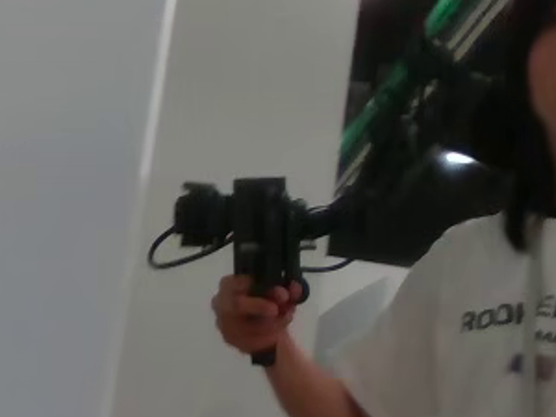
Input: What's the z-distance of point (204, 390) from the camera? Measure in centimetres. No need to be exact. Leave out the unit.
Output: 188
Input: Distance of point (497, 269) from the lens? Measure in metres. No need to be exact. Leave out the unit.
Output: 1.20
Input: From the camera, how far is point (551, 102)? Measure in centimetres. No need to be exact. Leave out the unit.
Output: 116
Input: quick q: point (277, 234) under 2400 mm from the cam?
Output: Yes.
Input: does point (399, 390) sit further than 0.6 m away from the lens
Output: Yes.
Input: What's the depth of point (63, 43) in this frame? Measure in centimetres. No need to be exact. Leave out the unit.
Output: 88
